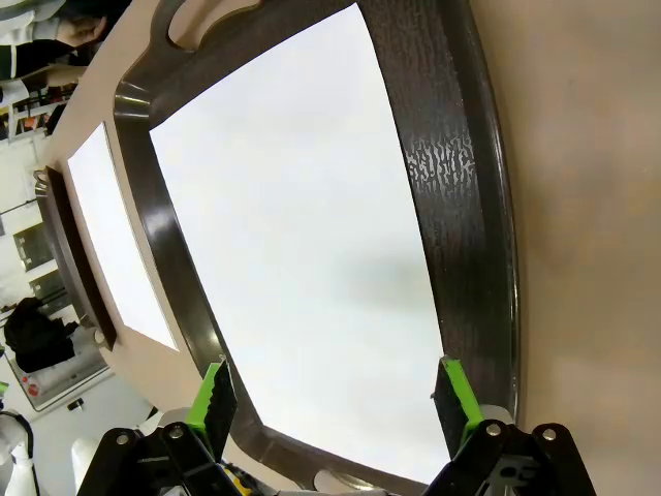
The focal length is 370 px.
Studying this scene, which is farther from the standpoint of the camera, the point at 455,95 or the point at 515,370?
the point at 515,370

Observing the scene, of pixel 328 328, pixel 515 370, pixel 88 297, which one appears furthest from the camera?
pixel 88 297

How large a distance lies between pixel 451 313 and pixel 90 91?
1.499ft

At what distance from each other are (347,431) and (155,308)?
29.7 centimetres

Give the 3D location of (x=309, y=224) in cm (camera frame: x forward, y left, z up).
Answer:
(20.4, 1.3, 1.9)

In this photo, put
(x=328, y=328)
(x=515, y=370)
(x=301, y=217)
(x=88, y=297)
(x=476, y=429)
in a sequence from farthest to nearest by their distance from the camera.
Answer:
(x=88, y=297)
(x=328, y=328)
(x=301, y=217)
(x=515, y=370)
(x=476, y=429)

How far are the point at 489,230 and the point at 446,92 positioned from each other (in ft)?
0.191

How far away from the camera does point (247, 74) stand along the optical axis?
7.46 inches

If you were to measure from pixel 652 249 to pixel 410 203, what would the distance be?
107 millimetres

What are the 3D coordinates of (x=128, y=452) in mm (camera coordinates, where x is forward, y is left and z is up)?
(78, 54, -51)

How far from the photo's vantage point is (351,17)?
0.140 meters

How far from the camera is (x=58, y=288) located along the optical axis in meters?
3.362

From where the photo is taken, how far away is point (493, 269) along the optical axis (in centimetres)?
14.7

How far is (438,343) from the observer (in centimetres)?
17.9

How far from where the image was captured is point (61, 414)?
3.265 meters

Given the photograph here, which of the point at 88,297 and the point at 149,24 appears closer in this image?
the point at 149,24

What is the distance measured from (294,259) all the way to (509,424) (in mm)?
156

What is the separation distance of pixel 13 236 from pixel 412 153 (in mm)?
4428

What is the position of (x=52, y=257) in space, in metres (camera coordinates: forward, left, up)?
(3.299, 3.118, 0.016)

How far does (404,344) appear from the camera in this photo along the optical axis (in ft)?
0.634

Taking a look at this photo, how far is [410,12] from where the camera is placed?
12.4 cm

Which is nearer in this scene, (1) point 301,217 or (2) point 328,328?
(1) point 301,217

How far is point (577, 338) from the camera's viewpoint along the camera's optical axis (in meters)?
0.137
